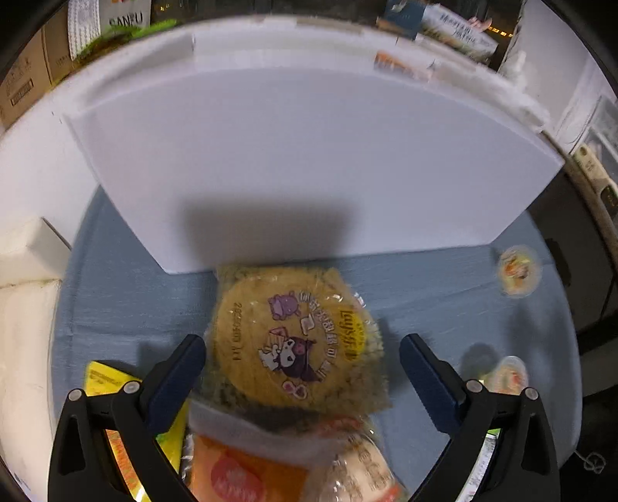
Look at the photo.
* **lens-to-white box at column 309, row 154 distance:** 0.077 meters
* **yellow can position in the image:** no yellow can visible
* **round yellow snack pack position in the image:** column 293, row 340
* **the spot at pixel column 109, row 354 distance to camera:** 0.109 meters
